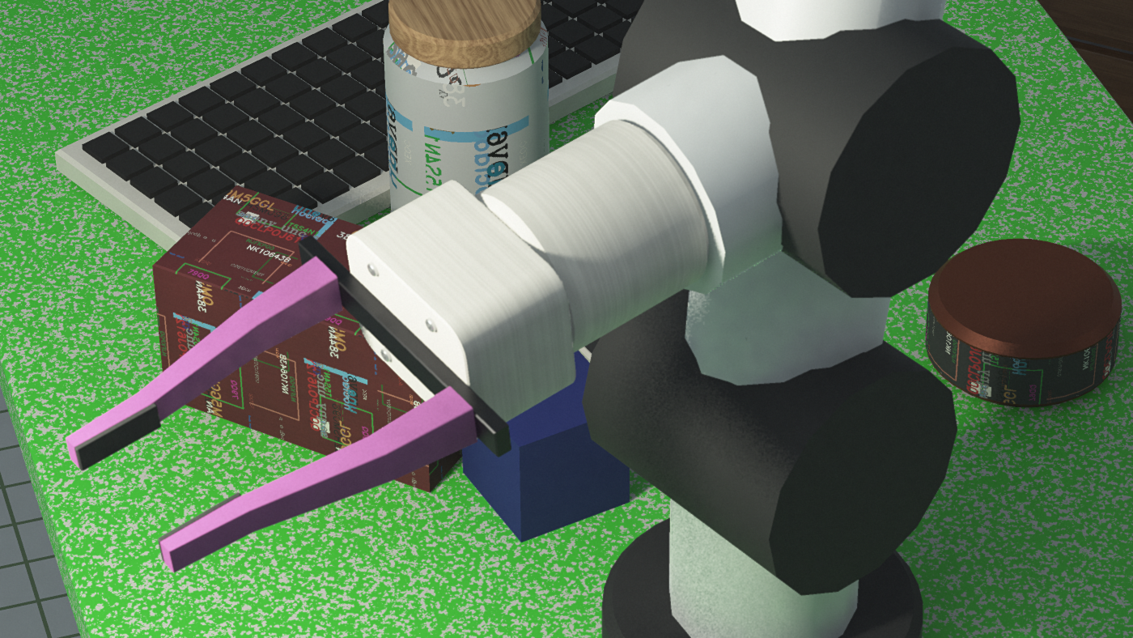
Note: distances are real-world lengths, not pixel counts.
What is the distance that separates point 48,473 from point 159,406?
38.1cm

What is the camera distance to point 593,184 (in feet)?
4.076

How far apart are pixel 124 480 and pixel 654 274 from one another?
0.413m

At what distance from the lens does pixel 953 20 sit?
1865mm

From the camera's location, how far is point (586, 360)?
1567 mm

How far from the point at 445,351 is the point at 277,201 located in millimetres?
417

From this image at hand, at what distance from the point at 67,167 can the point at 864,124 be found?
61.7cm

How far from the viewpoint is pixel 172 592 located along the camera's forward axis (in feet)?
5.029

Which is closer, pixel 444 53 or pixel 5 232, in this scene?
pixel 444 53

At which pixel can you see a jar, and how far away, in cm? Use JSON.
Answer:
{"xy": [464, 93], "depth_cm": 162.7}

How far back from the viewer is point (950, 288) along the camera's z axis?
1.633m

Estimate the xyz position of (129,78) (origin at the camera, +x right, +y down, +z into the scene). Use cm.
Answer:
(-21.6, -11.8, 182.9)

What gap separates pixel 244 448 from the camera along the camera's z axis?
5.266ft

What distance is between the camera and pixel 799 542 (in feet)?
4.514

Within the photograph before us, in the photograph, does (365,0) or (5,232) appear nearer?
(5,232)

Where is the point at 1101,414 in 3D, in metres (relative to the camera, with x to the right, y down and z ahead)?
(0.234, 0.042, 1.619)

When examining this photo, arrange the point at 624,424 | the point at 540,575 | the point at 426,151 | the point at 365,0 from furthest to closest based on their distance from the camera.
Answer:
the point at 365,0 → the point at 426,151 → the point at 540,575 → the point at 624,424

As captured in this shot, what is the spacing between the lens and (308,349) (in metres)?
1.567
